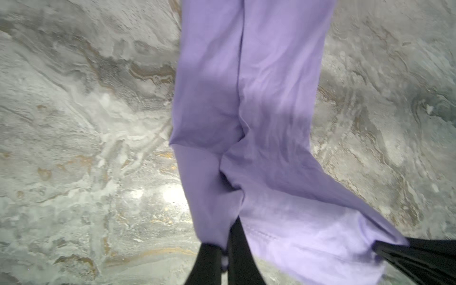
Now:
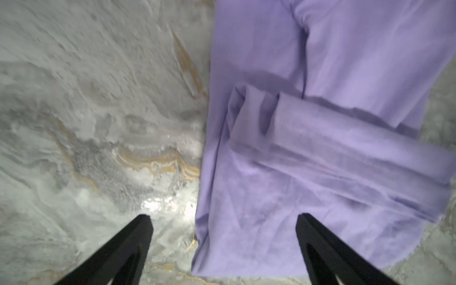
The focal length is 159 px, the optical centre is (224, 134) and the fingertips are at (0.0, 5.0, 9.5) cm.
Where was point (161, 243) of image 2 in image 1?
[162, 136]
